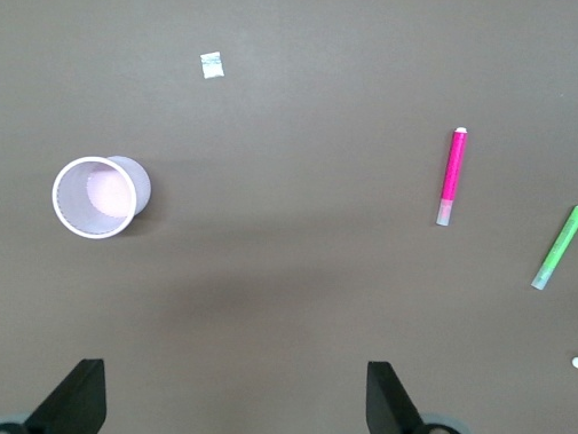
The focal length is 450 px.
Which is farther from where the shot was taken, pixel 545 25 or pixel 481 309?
pixel 481 309

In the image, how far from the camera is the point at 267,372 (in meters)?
0.633

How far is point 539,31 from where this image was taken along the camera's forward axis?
22.78 inches

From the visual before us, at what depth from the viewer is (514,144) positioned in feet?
1.986

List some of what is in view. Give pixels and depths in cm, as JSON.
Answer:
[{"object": "small paper scrap", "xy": [211, 63], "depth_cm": 54.2}]

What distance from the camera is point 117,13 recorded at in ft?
1.701

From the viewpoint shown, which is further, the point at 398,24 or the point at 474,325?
the point at 474,325

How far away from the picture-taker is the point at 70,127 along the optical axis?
1.768 ft

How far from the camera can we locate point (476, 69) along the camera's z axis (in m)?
0.580

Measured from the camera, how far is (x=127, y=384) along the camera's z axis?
2.017 feet

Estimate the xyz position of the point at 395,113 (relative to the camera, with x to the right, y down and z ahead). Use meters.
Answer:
(0.138, -0.134, 0.580)

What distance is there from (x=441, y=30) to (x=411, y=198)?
0.717 feet

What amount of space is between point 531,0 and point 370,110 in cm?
24.7

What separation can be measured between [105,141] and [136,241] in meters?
0.134

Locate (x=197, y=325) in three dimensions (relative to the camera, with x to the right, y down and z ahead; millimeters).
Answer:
(-126, 149, 609)

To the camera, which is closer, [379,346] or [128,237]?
[128,237]

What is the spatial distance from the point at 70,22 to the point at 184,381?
49.5 centimetres

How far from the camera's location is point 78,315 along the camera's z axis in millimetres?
588
